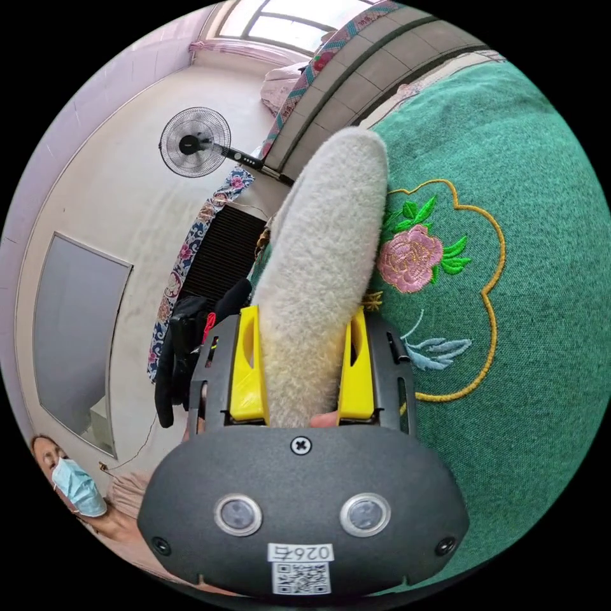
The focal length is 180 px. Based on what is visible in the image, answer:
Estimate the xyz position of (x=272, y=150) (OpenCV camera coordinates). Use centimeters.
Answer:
(-25.0, -115.3, 99.6)

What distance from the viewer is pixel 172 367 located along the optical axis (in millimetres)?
514

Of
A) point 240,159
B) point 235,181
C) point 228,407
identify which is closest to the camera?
point 228,407

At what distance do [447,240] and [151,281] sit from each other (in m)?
1.450

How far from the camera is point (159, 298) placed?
0.978 metres

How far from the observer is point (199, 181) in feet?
3.381

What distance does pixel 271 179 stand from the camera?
4.127 feet

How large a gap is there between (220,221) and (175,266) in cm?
41.6

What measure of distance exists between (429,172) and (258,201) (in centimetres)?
138.8

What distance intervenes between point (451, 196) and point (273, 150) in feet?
4.779

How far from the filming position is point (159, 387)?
1.625 feet

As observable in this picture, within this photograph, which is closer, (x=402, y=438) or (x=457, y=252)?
(x=402, y=438)

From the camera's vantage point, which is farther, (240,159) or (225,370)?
(240,159)

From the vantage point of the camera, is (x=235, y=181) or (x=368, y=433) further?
(x=235, y=181)

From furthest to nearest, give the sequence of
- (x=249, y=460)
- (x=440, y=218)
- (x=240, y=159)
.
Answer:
(x=240, y=159) > (x=440, y=218) > (x=249, y=460)

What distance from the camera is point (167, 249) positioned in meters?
0.986

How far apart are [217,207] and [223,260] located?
383mm

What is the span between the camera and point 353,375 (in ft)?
0.234

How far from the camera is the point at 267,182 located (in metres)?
1.241

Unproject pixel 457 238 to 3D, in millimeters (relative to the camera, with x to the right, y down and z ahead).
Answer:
(86, -40, 76)

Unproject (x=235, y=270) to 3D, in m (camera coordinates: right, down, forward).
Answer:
(-0.474, -0.247, 1.112)

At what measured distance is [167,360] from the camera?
1.677ft

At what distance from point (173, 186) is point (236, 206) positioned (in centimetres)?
58.2
